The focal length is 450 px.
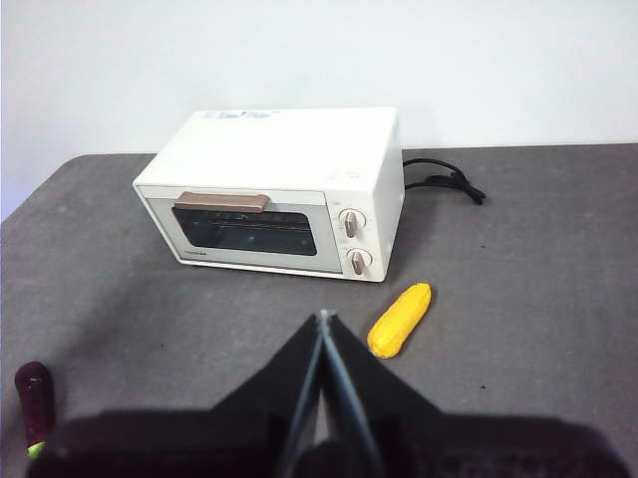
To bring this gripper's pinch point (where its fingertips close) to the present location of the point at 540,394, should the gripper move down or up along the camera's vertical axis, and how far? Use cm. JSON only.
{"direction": "down", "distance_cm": 16.3}

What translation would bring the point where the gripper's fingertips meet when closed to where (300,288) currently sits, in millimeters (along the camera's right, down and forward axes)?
(-43, 56, 589)

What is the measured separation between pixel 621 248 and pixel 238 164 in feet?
1.90

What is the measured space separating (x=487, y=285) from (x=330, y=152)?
303mm

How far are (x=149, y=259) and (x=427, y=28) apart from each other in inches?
25.38

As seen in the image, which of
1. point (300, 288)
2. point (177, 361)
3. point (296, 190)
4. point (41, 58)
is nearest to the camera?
point (296, 190)

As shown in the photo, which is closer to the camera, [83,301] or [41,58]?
[83,301]

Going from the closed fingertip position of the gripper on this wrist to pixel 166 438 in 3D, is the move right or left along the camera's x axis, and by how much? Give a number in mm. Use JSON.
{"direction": "left", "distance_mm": 19}

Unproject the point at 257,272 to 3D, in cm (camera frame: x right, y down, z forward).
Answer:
(-11.8, 5.9, 76.2)

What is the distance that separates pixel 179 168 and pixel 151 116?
462mm

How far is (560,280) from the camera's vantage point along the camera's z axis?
652 mm

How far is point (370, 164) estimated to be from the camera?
58.7cm

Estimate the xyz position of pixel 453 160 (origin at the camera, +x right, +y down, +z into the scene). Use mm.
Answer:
(252, -154, 900)

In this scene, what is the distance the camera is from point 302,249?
0.67 meters

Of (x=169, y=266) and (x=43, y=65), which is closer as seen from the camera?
(x=169, y=266)

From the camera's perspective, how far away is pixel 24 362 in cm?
70.3

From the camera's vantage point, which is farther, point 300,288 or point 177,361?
point 300,288

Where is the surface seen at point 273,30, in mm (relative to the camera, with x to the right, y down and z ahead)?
(-99, -387, 842)

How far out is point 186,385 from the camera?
62.8 centimetres

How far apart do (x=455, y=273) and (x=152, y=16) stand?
744 millimetres

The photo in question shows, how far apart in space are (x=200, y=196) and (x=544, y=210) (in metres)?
0.56

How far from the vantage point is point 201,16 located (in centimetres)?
85.2

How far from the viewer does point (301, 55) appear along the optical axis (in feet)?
2.83

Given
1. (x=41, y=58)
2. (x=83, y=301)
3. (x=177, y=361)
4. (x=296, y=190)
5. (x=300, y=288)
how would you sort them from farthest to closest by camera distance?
(x=41, y=58) > (x=83, y=301) > (x=300, y=288) > (x=177, y=361) > (x=296, y=190)

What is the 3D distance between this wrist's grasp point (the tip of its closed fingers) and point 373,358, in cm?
3.5

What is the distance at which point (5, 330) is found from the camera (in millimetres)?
759

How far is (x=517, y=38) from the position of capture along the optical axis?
0.76 metres
